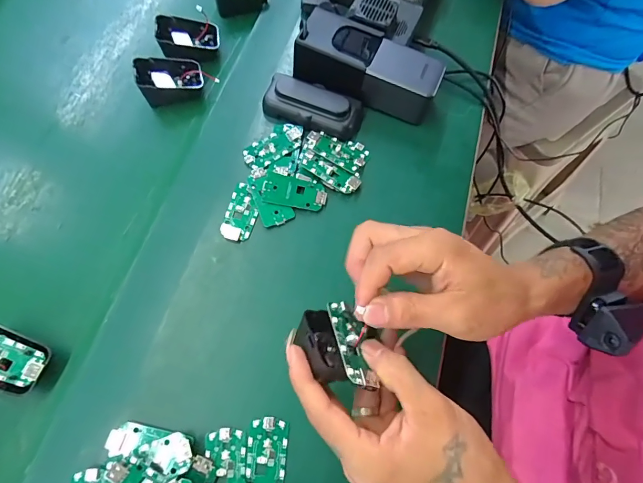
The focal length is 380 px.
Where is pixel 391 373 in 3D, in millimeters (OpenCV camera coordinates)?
(43, 80, 234)

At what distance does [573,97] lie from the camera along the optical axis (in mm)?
629

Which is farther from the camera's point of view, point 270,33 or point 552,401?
point 270,33

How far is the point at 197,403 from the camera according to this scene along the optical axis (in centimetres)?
31.8

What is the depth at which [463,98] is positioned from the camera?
45.6cm

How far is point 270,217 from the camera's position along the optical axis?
1.250 feet

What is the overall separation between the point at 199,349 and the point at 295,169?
0.651 feet

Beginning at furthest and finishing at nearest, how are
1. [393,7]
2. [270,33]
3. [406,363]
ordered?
[270,33] → [393,7] → [406,363]

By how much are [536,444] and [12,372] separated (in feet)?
1.539

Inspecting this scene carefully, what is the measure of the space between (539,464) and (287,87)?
1.467 feet

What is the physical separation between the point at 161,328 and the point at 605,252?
1.224ft

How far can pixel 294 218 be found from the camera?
1.262 ft

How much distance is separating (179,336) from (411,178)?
0.279 m

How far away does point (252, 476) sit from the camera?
29.9cm

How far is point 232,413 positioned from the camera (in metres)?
0.317

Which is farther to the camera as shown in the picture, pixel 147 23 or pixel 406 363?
pixel 147 23

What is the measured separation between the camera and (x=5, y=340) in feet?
1.045

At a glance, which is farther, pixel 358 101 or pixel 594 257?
pixel 358 101

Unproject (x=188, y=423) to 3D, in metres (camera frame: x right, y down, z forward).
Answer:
(-0.109, 0.148, 0.313)

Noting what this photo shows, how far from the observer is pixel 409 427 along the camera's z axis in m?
0.222

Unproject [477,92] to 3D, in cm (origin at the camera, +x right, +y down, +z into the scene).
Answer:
(18.7, -17.9, 46.0)

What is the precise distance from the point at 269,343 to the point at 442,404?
0.168 metres

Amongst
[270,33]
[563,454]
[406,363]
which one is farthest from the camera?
[270,33]
